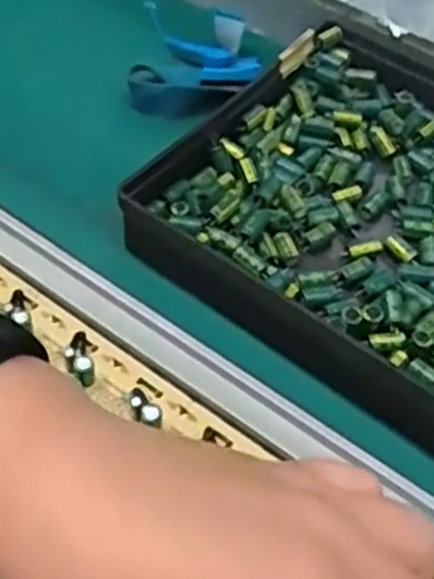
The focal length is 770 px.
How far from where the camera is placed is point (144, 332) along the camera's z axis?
1.083ft

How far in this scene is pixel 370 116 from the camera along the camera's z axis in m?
0.39

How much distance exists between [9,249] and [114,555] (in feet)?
0.62

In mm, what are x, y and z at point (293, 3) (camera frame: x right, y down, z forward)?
(41, -154, 416)

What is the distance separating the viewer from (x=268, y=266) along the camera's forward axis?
323 mm

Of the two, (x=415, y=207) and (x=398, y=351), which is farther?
(x=415, y=207)

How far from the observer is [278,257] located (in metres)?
0.33

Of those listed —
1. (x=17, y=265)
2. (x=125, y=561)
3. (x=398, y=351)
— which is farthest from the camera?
(x=17, y=265)

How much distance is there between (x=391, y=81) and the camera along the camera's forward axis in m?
0.39

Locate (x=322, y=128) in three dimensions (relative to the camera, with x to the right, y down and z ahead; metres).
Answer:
(0.051, -0.079, 0.381)

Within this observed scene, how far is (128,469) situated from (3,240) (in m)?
0.18

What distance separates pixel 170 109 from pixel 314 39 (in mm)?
80

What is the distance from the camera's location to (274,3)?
16.68 inches

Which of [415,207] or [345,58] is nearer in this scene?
[415,207]

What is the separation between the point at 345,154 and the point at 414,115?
0.137ft

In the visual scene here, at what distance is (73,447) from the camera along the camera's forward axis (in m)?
0.20

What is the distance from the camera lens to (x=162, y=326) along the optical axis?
12.95 inches

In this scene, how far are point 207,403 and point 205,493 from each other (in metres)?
0.11

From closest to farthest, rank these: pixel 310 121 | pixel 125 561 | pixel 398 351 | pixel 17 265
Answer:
pixel 125 561
pixel 398 351
pixel 17 265
pixel 310 121

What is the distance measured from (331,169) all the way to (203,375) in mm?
120

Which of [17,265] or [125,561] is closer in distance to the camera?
[125,561]

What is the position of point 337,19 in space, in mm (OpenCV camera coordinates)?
(62, -139, 399)

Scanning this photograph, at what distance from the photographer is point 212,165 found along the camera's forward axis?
1.155 feet
